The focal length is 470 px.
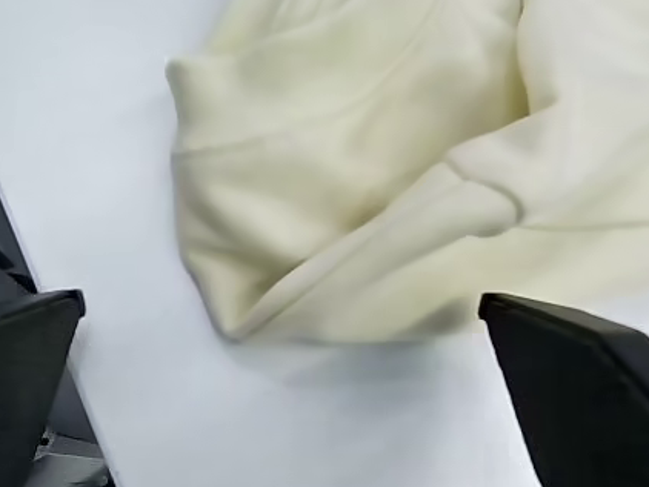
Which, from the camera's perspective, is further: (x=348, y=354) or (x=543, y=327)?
(x=348, y=354)

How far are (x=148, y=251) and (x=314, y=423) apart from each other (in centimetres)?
5.6

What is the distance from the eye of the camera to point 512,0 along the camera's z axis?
0.148 metres

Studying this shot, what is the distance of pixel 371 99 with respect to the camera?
11.8cm

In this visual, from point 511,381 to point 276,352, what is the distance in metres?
0.048

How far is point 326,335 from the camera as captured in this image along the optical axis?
0.343 feet

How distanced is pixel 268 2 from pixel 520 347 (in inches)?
4.05

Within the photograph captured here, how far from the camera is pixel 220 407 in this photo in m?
0.099

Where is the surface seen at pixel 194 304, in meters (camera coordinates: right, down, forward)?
(-0.030, 0.014, 0.106)

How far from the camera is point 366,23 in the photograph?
0.401 feet

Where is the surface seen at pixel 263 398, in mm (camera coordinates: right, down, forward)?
(-14, 35, 101)

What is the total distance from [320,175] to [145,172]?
4.7 centimetres

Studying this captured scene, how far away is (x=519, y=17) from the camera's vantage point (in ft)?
0.463

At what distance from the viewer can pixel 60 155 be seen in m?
0.118

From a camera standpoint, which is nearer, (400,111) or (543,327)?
(543,327)

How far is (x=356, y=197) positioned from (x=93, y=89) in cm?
8.1

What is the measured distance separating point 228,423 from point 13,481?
0.041 m

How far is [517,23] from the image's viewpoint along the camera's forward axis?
0.454 ft

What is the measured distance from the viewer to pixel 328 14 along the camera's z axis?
0.123 meters

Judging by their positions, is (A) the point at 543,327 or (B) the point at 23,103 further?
(B) the point at 23,103

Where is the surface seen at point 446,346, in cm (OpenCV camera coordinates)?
(2.8, 2.4, 11.0)
